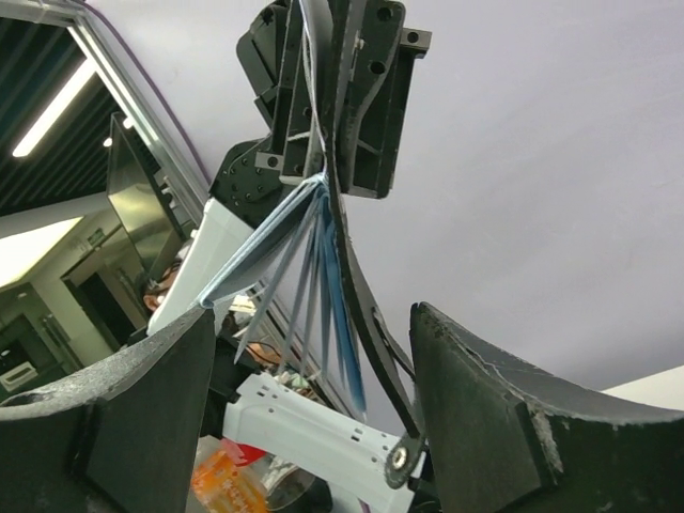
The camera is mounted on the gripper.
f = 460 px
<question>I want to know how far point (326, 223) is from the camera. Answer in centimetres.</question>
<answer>13.7</answer>
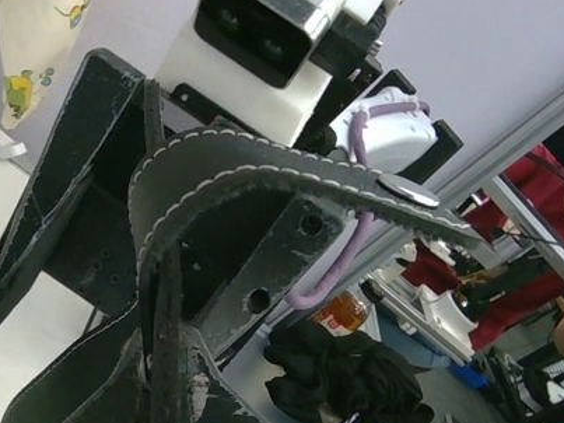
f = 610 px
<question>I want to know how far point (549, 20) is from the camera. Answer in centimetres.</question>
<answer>79.9</answer>
